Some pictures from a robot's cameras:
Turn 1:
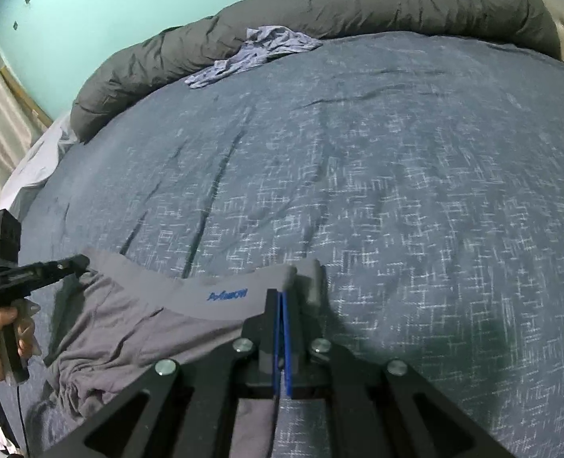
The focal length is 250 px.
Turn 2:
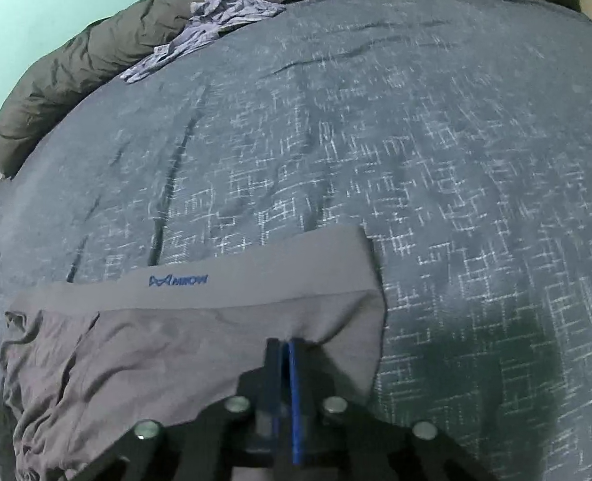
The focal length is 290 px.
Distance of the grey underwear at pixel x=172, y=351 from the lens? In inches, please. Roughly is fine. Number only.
5
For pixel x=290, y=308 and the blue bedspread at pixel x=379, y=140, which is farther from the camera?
blue bedspread at pixel x=379, y=140
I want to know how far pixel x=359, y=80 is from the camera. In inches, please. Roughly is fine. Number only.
9
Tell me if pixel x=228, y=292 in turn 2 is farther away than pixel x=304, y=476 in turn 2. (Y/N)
Y.
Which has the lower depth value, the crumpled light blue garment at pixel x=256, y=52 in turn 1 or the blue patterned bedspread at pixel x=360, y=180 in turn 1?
blue patterned bedspread
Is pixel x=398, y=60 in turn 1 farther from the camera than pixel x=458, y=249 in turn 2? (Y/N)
Y.
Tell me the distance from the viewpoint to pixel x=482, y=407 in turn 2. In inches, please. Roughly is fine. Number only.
3
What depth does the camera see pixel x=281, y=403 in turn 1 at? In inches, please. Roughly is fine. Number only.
5
